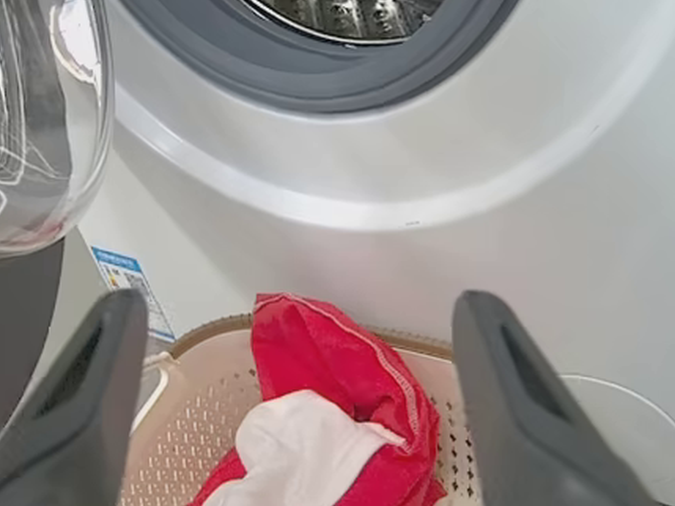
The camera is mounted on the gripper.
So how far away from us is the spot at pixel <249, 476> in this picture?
17.8 in
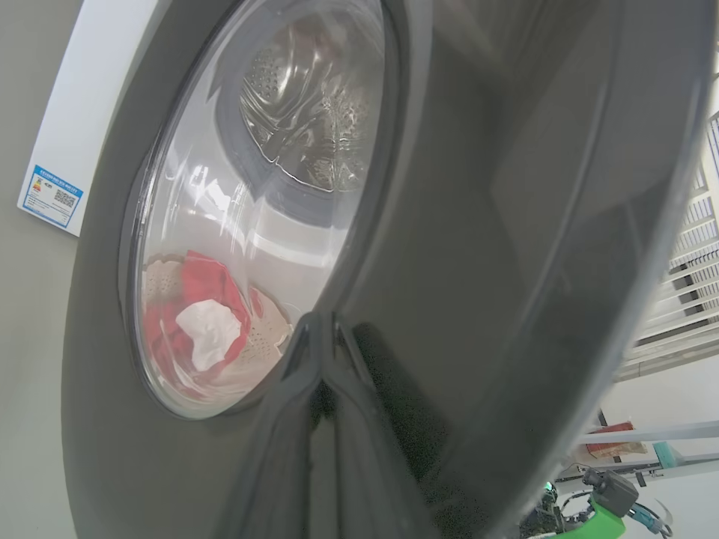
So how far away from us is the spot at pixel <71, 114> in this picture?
15.7 in
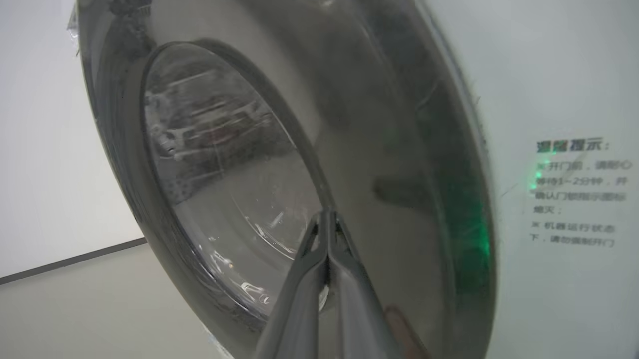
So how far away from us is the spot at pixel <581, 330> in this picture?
3.6 in
